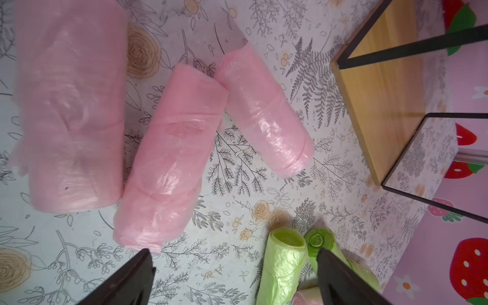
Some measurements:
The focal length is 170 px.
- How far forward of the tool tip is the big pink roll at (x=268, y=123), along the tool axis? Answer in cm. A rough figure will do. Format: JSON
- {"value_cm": 10}
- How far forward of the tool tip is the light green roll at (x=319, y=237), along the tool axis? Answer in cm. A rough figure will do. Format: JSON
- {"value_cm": 13}
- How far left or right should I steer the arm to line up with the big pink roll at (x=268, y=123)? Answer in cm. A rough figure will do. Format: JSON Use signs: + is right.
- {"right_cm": 3}
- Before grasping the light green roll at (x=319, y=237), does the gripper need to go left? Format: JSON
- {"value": false}
